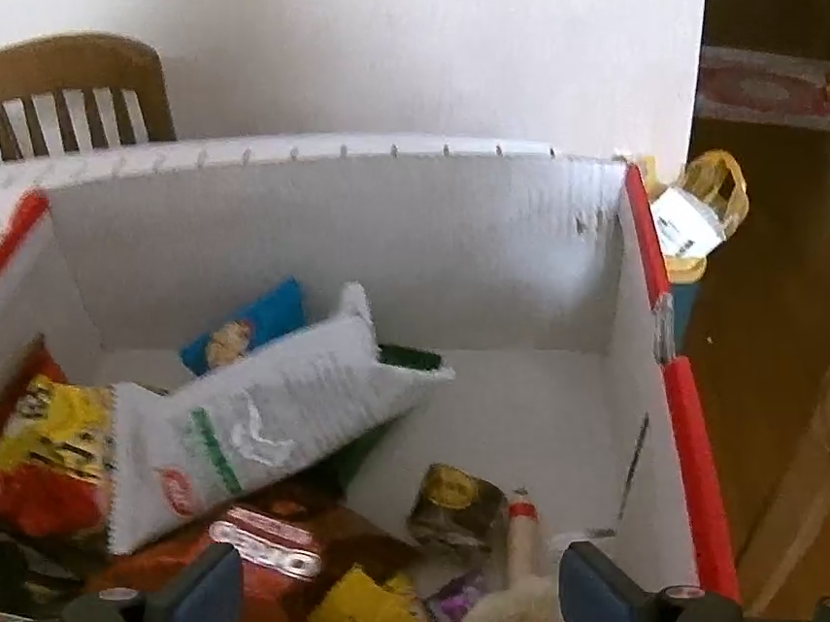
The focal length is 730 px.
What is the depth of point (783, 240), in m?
1.609
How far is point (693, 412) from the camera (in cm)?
18.5
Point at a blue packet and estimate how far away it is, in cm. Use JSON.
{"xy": [272, 316], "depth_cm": 33.1}
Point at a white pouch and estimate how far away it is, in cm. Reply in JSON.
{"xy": [255, 421], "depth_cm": 24.4}
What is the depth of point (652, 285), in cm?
22.8
